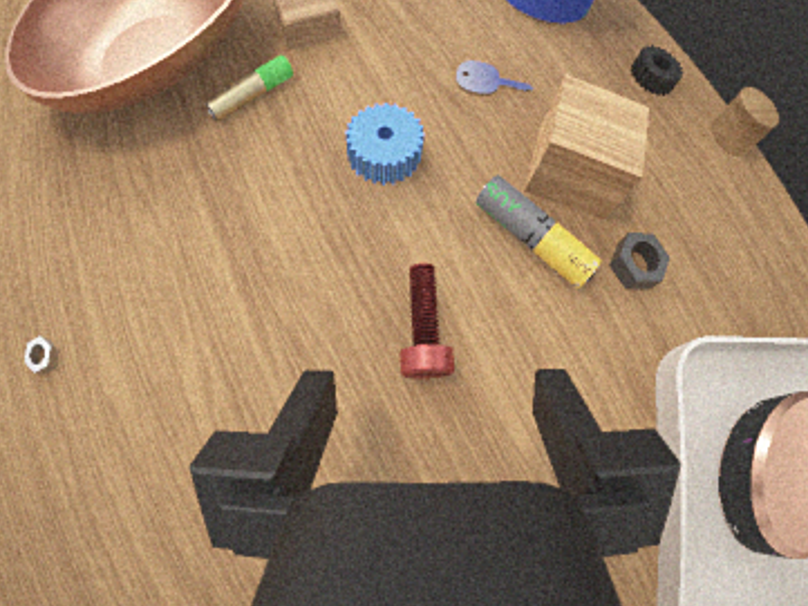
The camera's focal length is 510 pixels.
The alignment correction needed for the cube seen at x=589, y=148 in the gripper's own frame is 70 mm right and 82 mm up.
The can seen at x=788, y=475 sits 173 mm from the gripper's fingertips.
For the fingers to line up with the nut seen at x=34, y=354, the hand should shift 199 mm left.
